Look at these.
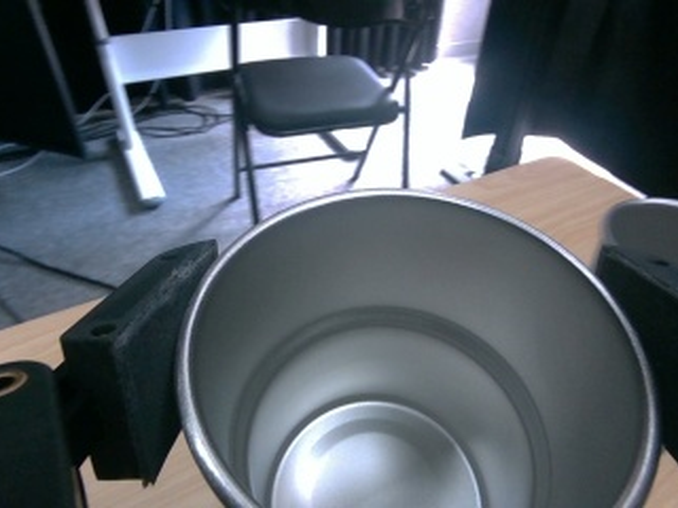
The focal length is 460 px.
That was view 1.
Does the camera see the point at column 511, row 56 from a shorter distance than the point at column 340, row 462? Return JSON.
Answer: {"estimate": false}
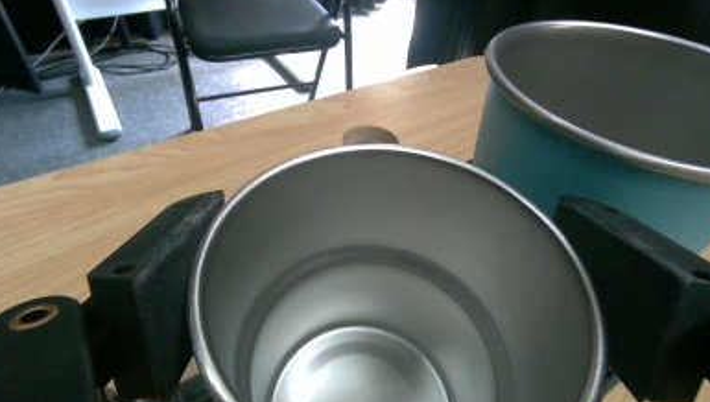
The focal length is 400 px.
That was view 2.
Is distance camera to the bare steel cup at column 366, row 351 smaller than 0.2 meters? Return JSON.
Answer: {"estimate": true}
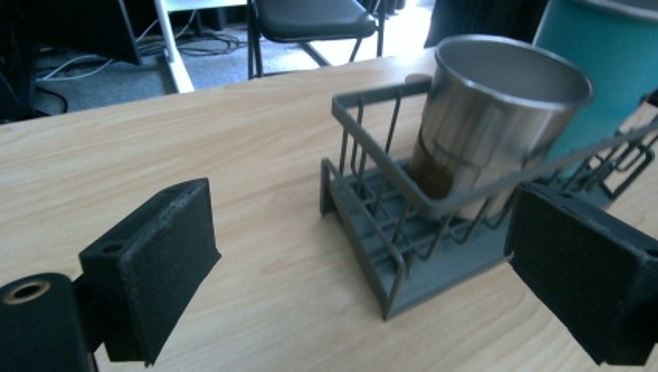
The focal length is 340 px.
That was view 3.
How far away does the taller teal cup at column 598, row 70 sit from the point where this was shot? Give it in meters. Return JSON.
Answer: {"estimate_m": 0.180}
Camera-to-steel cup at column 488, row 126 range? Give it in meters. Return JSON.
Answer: {"estimate_m": 0.156}
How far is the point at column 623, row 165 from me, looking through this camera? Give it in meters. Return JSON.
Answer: {"estimate_m": 0.336}
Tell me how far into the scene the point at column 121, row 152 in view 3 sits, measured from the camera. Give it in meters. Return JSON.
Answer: {"estimate_m": 0.297}
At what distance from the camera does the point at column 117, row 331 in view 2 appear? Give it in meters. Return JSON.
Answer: {"estimate_m": 0.065}
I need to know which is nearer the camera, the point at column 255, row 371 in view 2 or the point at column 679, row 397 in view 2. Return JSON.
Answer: {"estimate": "point at column 679, row 397 in view 2"}
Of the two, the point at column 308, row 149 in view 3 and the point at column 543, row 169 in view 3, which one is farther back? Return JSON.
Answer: {"estimate": "point at column 308, row 149 in view 3"}
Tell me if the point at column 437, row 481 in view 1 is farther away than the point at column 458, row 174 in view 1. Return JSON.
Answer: {"estimate": false}
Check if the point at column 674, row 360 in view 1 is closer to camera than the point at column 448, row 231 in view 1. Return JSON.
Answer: {"estimate": true}
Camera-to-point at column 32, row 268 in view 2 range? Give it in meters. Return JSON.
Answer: {"estimate_m": 0.235}
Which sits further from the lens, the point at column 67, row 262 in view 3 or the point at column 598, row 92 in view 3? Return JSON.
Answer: {"estimate": "point at column 67, row 262 in view 3"}
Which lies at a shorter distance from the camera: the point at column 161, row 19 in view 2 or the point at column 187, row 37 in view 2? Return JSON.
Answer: {"estimate": "point at column 187, row 37 in view 2"}
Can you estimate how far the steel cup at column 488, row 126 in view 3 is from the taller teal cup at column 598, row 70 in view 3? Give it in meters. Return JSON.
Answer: {"estimate_m": 0.083}
